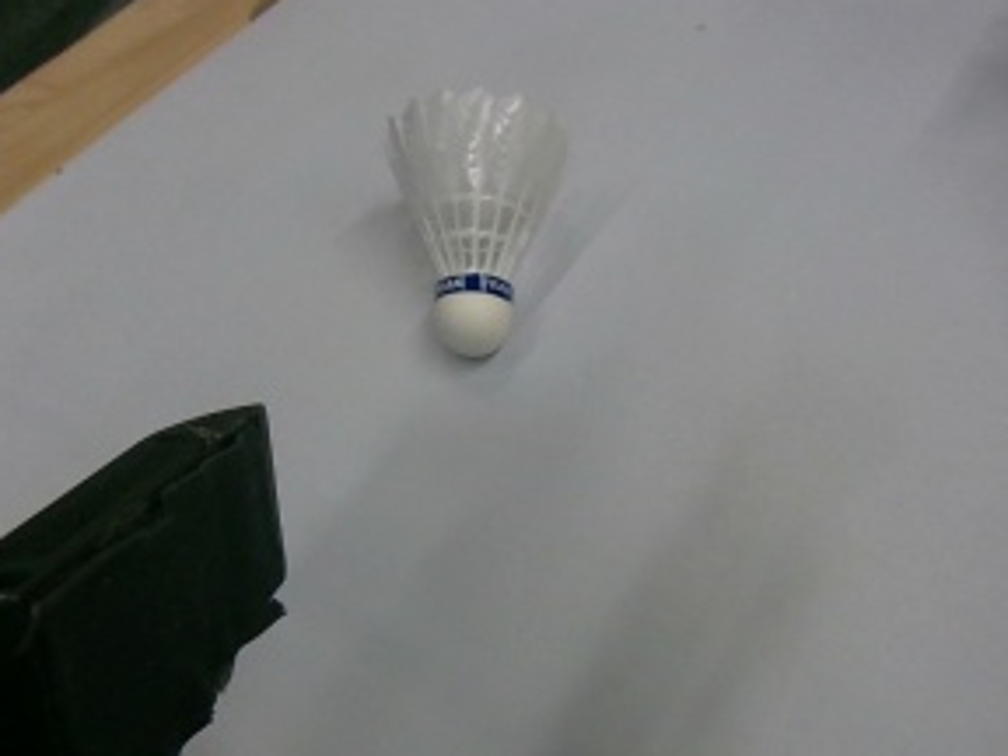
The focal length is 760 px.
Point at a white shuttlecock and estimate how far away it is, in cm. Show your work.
Pixel: (474, 152)
Edge pixels: (477, 89), (477, 355)
Size in pixels = 355 - 89 = 266 px
Physical size: about 8.6 cm
Distance = focal length * physical size / size in pixels = 760 * 8.6 / 266 = 24.6 cm
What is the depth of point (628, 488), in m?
0.23
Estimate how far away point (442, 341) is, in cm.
25.3
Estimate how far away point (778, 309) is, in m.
0.27
